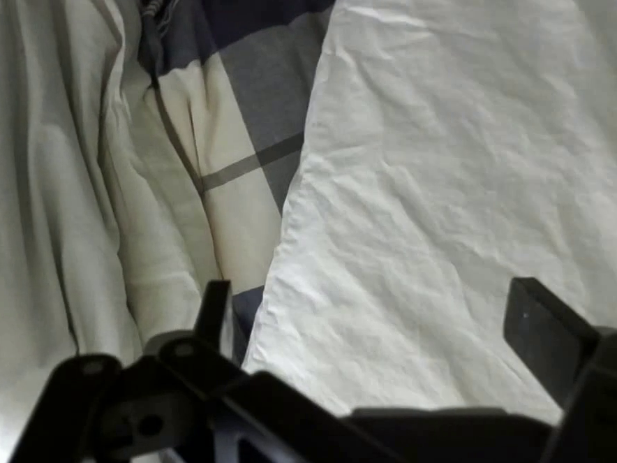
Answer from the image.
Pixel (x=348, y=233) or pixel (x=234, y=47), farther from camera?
Pixel (x=234, y=47) is the farther one.
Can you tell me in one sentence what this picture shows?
A black gripper is held over rumpled pale fabric, with a dark, grey and cream checked cloth showing between the white pieces.
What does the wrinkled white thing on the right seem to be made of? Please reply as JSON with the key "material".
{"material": "fabric"}
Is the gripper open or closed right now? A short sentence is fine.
The gripper is open, with its two fingers spread apart.
